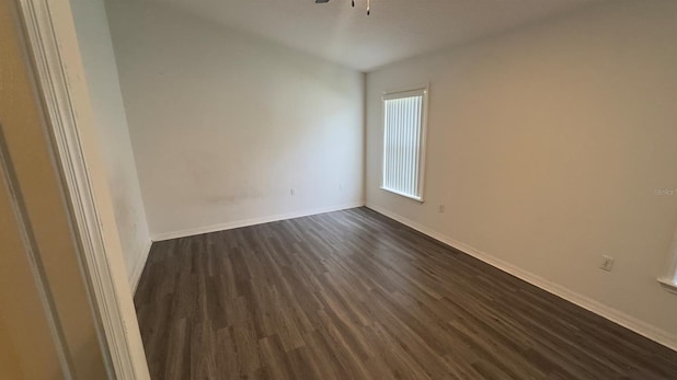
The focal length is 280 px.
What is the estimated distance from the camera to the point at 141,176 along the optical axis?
3.51m

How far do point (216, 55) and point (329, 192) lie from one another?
258cm

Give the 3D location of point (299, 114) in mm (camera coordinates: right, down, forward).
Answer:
(-599, -1158, 4314)

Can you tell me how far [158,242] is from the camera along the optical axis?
12.1 feet

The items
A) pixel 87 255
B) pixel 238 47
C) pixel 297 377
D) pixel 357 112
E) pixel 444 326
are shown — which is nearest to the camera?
pixel 87 255

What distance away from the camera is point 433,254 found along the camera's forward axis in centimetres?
325

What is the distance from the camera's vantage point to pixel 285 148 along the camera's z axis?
432cm

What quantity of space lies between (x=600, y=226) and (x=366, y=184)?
338cm

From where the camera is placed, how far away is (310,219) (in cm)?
452

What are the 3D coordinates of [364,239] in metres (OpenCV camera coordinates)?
(0.34, 0.65, 3.71)

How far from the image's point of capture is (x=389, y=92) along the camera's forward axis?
4198 millimetres

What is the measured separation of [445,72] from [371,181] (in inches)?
86.9

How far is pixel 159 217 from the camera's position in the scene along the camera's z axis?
371 cm

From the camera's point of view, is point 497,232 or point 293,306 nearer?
point 293,306

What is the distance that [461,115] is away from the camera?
10.4ft

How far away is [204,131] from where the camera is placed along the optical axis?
12.3ft

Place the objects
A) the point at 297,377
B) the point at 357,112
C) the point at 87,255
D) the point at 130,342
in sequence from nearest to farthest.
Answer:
the point at 87,255, the point at 130,342, the point at 297,377, the point at 357,112

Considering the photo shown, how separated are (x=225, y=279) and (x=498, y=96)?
128 inches

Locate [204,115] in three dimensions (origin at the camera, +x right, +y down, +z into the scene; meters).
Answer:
(-1.77, -0.98, 3.71)

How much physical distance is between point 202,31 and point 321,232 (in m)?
3.01

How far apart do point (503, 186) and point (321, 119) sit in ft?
9.14

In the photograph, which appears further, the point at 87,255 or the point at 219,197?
the point at 219,197

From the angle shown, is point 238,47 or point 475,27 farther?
point 238,47
